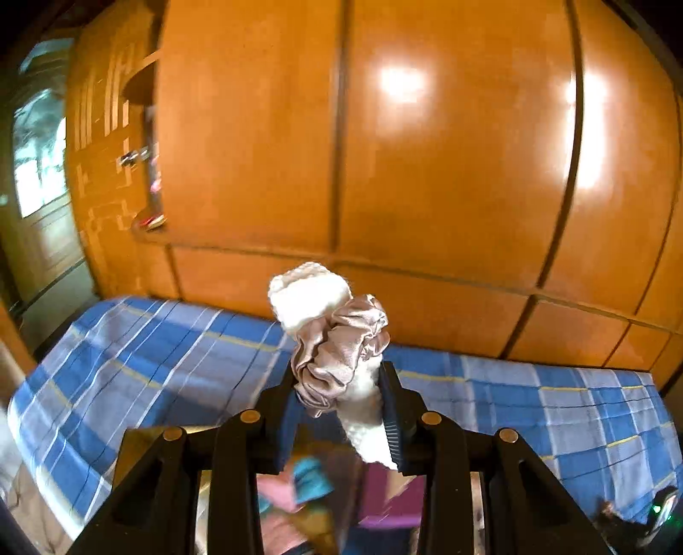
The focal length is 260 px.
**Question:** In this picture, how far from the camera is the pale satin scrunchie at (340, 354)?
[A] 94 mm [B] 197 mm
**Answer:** [A] 94 mm

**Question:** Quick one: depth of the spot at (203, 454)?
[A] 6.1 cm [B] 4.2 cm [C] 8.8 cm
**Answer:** [A] 6.1 cm

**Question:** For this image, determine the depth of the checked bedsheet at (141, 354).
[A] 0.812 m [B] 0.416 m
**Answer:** [B] 0.416 m

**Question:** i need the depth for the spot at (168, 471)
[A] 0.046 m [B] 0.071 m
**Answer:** [A] 0.046 m

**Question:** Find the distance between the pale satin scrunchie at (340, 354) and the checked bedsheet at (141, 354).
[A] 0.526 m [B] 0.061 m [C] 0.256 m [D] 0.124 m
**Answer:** [A] 0.526 m

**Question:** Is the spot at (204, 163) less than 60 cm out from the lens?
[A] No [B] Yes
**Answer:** [B] Yes

